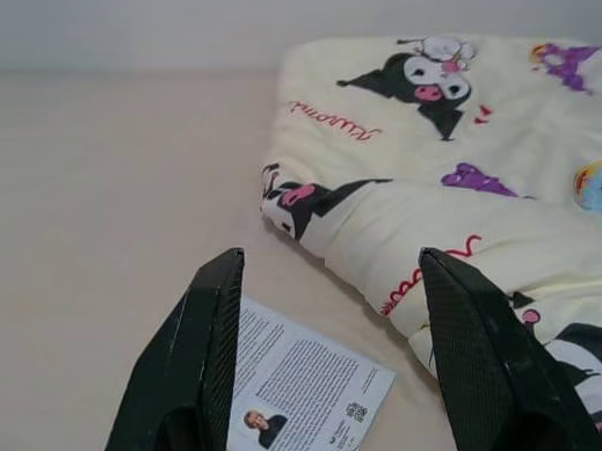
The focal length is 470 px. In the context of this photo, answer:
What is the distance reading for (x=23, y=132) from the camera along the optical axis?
0.780 metres

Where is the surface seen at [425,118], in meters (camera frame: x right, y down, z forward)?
(0.179, -0.154, 0.668)

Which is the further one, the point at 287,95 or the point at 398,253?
the point at 287,95

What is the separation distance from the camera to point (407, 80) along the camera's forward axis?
28.49 inches

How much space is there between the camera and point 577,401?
6.9 cm

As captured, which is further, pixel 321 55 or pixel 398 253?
pixel 321 55

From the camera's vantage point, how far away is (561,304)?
0.342 m

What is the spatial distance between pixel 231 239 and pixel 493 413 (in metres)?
0.502

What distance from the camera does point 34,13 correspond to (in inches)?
33.86

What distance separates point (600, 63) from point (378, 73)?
35.5 cm

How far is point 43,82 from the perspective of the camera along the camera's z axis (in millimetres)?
899

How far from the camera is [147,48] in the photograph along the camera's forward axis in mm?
886

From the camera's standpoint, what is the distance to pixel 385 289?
1.368 ft

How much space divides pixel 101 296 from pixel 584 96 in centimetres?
73.0

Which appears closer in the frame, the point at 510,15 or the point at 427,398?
the point at 427,398

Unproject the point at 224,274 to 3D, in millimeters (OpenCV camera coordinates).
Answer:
(-16, 10, 96)

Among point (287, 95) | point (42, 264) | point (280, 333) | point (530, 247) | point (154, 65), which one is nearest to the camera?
point (530, 247)

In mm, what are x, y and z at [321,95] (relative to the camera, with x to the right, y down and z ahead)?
(32, -199, 705)

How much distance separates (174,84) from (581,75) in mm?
702

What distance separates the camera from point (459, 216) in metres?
0.410

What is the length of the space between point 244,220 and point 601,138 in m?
0.489

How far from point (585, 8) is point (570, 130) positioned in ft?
1.112

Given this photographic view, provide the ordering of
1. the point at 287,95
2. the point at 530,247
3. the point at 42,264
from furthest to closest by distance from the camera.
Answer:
the point at 287,95 → the point at 42,264 → the point at 530,247
